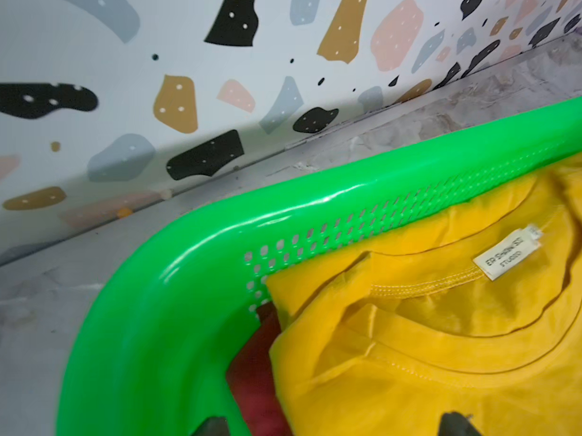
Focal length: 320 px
Input: left or right for the dark red shirt at (260, 397)
Use a full sentence.
Output: With respect to the fingers, the dark red shirt at (260, 397) is located on the left.
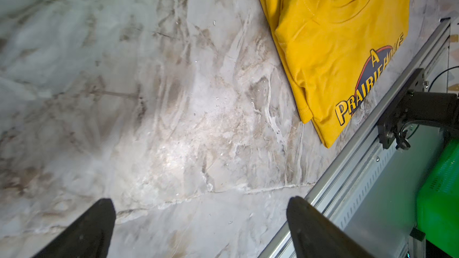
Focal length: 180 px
Input: left or right for the yellow shirt at (339, 33)
Use a full sentence.
Output: With respect to the fingers, the yellow shirt at (339, 33) is located on the right.
